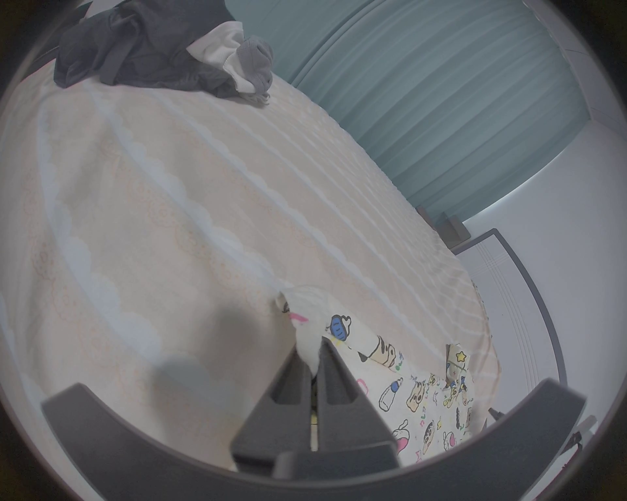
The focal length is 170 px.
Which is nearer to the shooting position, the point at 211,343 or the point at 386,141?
the point at 211,343

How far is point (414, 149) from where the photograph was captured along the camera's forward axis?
0.989m

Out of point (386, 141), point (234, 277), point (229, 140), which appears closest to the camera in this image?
point (234, 277)

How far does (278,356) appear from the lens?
0.298ft

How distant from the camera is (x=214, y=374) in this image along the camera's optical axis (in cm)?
6.5

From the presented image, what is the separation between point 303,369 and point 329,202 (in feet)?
0.694

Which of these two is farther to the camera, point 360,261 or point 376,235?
point 376,235

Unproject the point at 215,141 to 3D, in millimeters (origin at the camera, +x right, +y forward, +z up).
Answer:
(-104, 146, 116)

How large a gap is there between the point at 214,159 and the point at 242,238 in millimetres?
89

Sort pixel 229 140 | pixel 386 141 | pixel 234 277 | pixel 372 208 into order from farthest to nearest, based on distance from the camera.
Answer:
pixel 386 141 > pixel 372 208 > pixel 229 140 > pixel 234 277

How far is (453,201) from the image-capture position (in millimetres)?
1169

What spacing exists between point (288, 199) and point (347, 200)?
0.450ft

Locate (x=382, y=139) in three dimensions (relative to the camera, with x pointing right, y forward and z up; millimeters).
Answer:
(496, 1015, 788)

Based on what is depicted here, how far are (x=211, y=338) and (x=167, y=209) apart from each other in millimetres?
85

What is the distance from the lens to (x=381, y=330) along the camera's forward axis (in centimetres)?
16.7

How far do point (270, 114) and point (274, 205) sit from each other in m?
0.260

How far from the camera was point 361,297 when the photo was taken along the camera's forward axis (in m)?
0.173

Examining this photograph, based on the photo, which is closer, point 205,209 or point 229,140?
point 205,209

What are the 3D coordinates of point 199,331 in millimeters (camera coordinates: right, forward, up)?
(-59, 73, -42)

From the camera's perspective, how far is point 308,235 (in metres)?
0.167

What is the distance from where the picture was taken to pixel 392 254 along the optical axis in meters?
0.297

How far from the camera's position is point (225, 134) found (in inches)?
6.41

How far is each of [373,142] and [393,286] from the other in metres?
1.202
